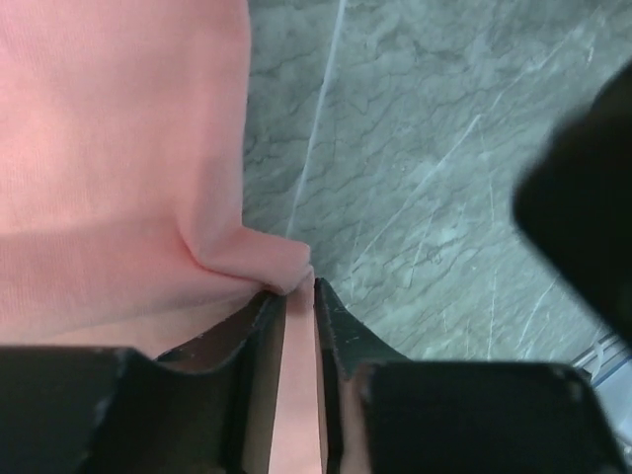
Relative to the end effector, the pink cloth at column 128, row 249 falls on the left.
